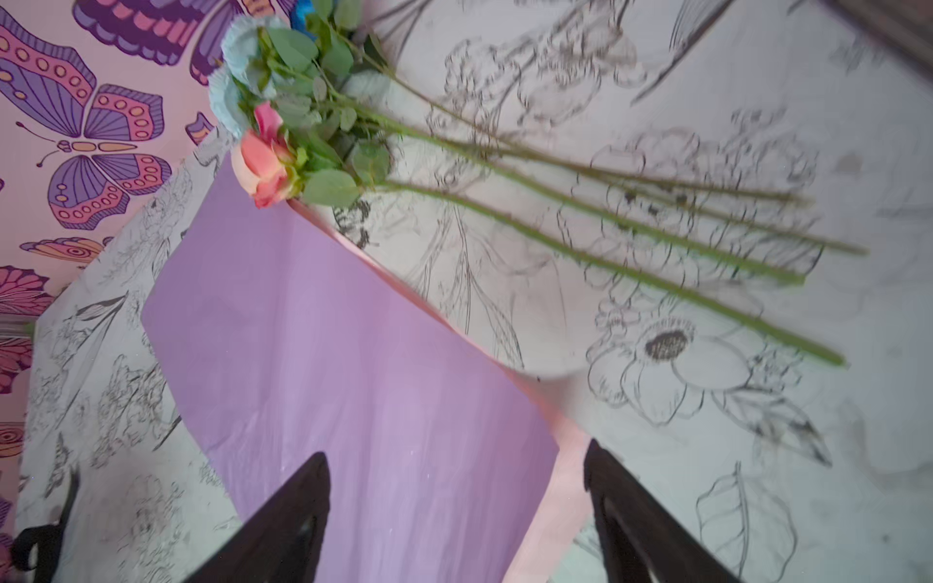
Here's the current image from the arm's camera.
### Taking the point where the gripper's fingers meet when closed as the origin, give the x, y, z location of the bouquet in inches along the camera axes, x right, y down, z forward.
(-5.7, -6.9, 9.3)

